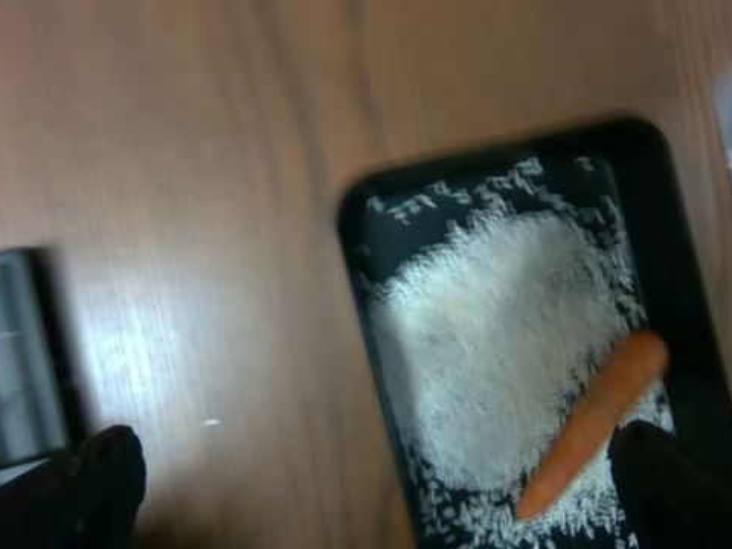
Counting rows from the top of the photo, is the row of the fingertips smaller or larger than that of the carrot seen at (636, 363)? Larger.
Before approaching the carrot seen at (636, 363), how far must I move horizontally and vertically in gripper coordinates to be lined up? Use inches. Right by 5.8 inches, down by 3.7 inches.
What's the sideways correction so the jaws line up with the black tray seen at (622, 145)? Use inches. Right by 5.7 inches.
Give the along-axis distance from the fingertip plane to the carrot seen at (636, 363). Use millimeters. Around 157 millimeters.
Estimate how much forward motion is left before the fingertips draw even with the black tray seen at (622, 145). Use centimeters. Around 22.1 centimeters.
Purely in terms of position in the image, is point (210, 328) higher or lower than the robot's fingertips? Higher.
